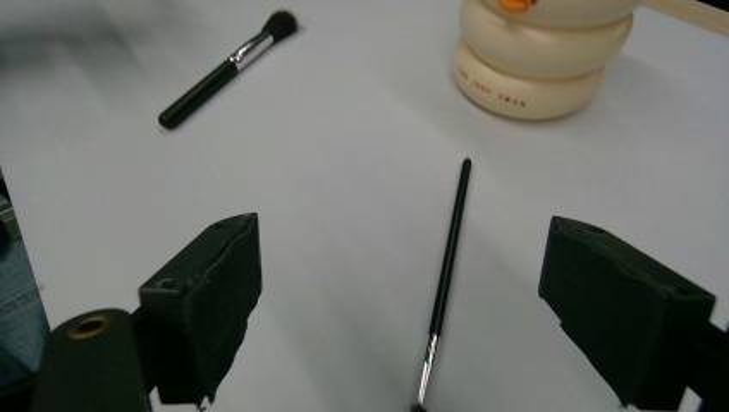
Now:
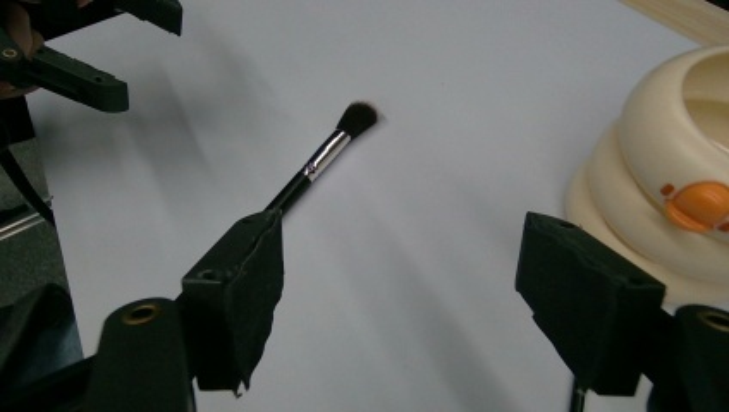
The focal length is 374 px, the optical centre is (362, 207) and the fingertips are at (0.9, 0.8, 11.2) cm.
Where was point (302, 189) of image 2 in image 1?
[228, 76]
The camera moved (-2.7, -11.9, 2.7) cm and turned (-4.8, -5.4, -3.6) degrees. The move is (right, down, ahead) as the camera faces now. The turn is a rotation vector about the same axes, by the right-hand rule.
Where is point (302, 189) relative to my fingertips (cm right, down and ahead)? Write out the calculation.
Match in image 1: (228, 76)
Lens distortion: small
Without the rotation = (228, 76) rotated by (4.8, 5.4, 3.6) degrees = (272, 37)
Disparity in y = 37 - 189 = -152 px
Pixels from centre = 37 - 207 = -170 px
Depth = (focal length × move down - pixels from centre × move ahead) / disparity = (374 × (-11.9) - (-170) × 2.7) / (-152) = (-4450.6 - (-459)) / (-152) = -3991.6 / (-152) = 26.3 cm
Right of the camera = (x - centre x) × depth / focal length = (302 - 362) × 26.3 / 374 = -4.2 cm
Down from the camera = (y - centre y) × depth / focal length = (189 - 207) × 26.3 / 374 = -1.3 cm
Offset = (right, down, depth) - fingertips = (-4.2, -1.3, 26.3) - (0.9, 0.8, 11.2) = (-5.1, -2.1, 15.1) cm
If I closed now, would that point be between the fingertips? no
